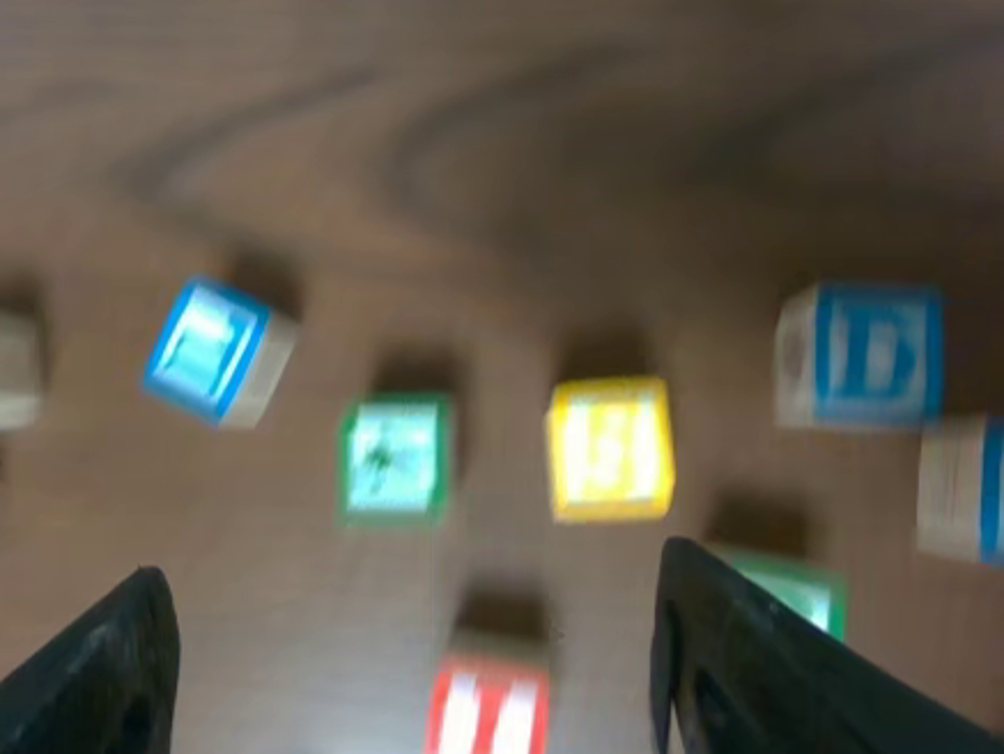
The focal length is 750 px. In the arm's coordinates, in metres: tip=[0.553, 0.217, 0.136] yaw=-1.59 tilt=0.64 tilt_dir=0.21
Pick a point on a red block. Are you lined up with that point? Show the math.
Red block: pixel (483, 716)
Where the gripper would land, going straight down: (472, 547)
Gap right in the image ≈ 0.005 m
Gap up in the image ≈ -0.041 m
Image right, in the arm's axes = (cos(yaw), sin(yaw)) = (cos(-1.59), sin(-1.59)) = (-0.019, -1.000)
Image up, in the arm's axes = (-sin(yaw), cos(yaw)) = (1.000, -0.019)
Move = gap right × image right + gap up × image up = 0.005 × (-0.019, -1.000) + (-0.041) × (1.000, -0.019) = (-0.041, -0.004) m
Goal = tip + move = (0.553, 0.217) + (-0.041, -0.004) = (0.512, 0.213) m
Distance to move = √((-0.041)² + (-0.004)²) = 0.041 m
Lined up (within 0.02 m)? 0.041 ≥ 0.02, so no
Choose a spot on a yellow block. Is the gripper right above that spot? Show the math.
Yellow block: pixel (607, 449)
Where the gripper would land, going straight down: (472, 547)
Gap right in the image ≈ 0.038 m
Gap up in the image ≈ 0.029 m
Image right, in the arm's axes = (cos(yaw), sin(yaw)) = (cos(-1.59), sin(-1.59)) = (-0.019, -1.000)
Image up, in the arm's axes = (-sin(yaw), cos(yaw)) = (1.000, -0.019)
Move = gap right × image right + gap up × image up = 0.038 × (-0.019, -1.000) + 0.029 × (1.000, -0.019) = (0.028, -0.039) m
Goal = tip + move = (0.553, 0.217) + (0.028, -0.039) = (0.581, 0.178) m
Distance to move = √(0.028² + (-0.039)²) = 0.048 m
Lined up (within 0.02 m)? 0.048 ≥ 0.02, so no
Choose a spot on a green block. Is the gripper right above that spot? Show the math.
Green block: pixel (398, 456)
Where the gripper would land, going straight down: (472, 547)
Gap right in the image ≈ -0.018 m
Gap up in the image ≈ 0.027 m
Image right, in the arm's axes = (cos(yaw), sin(yaw)) = (cos(-1.59), sin(-1.59)) = (-0.019, -1.000)
Image up, in the arm's axes = (-sin(yaw), cos(yaw)) = (1.000, -0.019)
Move = gap right × image right + gap up × image up = -0.018 × (-0.019, -1.000) + 0.027 × (1.000, -0.019) = (0.027, 0.017) m
Goal = tip + move = (0.553, 0.217) + (0.027, 0.017) = (0.580, 0.234) m
Distance to move = √(0.027² + 0.017²) = 0.032 m
Lined up (within 0.02 m)? 0.032 ≥ 0.02, so no
